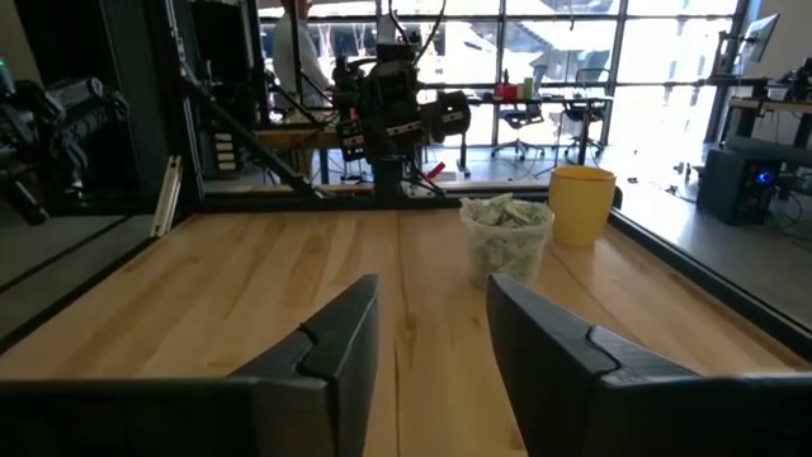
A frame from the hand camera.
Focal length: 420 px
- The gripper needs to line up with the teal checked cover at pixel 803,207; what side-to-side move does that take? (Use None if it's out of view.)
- None
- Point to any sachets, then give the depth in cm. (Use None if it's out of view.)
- 505,212, 46.5 centimeters
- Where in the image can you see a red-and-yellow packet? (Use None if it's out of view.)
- None
